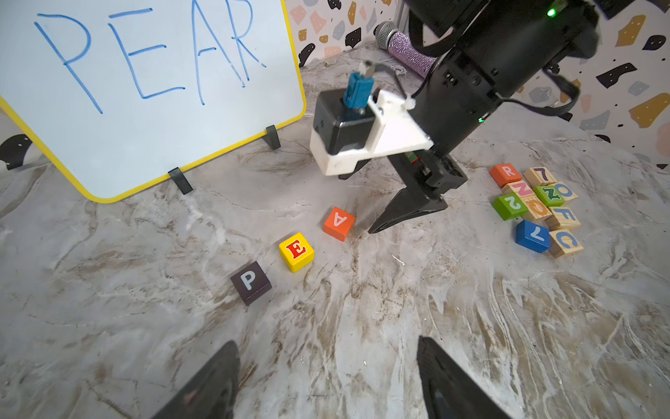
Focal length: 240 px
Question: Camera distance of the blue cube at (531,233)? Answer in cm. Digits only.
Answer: 29.5

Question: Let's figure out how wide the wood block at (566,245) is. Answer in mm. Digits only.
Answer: 35

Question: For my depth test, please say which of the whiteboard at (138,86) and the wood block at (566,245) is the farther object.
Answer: wood block

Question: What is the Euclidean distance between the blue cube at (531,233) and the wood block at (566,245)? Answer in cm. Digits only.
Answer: 4.2

